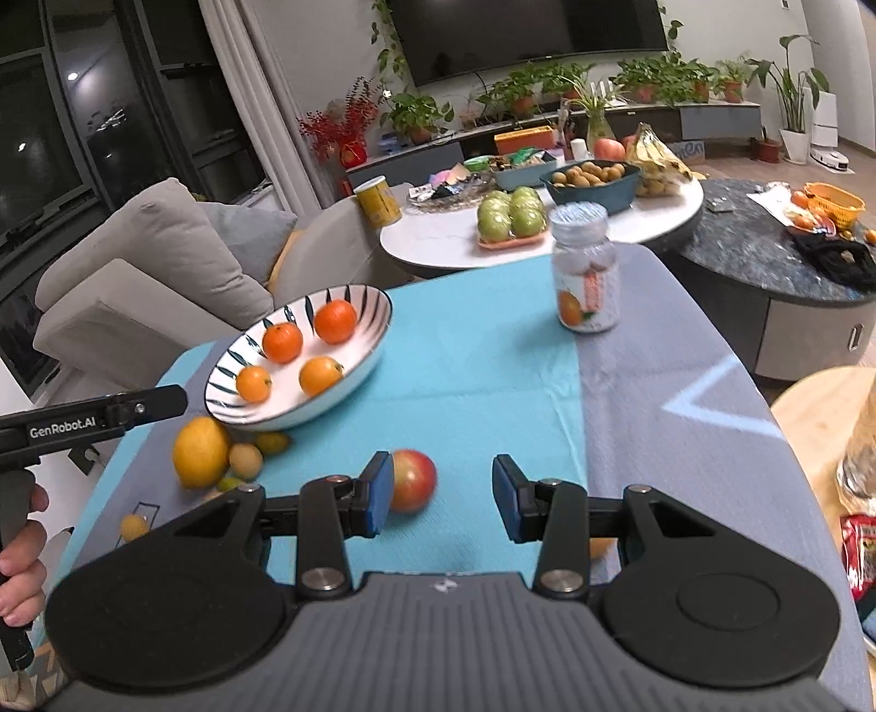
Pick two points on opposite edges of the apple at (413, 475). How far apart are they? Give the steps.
Physical span ≈ 3.3 cm
Edges: (412, 512), (414, 450)
Apparent span = sqrt((414 - 412)^2 + (512 - 450)^2) = 62 px
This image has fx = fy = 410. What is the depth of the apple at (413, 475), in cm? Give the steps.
Distance from the camera = focal length * physical span / apparent span = 410 * 3.3 / 62 = 21.8 cm
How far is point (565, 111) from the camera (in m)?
1.031
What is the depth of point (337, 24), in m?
1.738
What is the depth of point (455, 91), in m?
2.044
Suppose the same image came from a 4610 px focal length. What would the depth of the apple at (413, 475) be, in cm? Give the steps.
Distance from the camera = focal length * physical span / apparent span = 4610 * 3.3 / 62 = 245.4 cm
